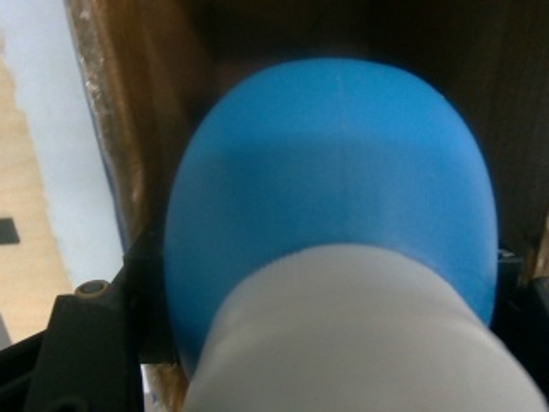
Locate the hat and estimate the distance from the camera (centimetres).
hat not found

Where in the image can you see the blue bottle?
(331, 163)

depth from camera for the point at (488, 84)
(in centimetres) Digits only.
10.2

